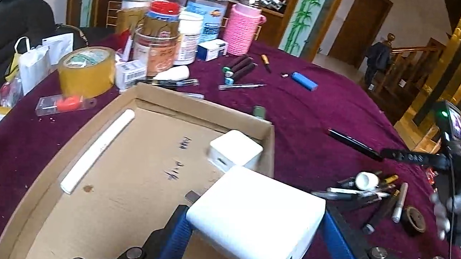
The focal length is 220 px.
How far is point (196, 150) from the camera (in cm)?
26.3
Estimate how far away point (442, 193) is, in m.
0.223
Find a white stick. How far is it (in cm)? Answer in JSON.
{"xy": [96, 148], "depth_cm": 20.0}
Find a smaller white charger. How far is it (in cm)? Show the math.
Location: (235, 151)
Endpoints: (221, 172), (246, 135)
Size in pixels = √((246 - 221)² + (172 - 135)²) = 45 px
Actual size ≈ 5.4 cm
Depth = focal length × actual size / size in pixels = 220 × 5.4 / 45 = 26.4 cm
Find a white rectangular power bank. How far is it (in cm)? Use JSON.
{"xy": [257, 222], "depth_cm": 9.5}
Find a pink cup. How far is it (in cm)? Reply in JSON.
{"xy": [242, 29], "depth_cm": 50.7}
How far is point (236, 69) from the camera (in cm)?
47.1
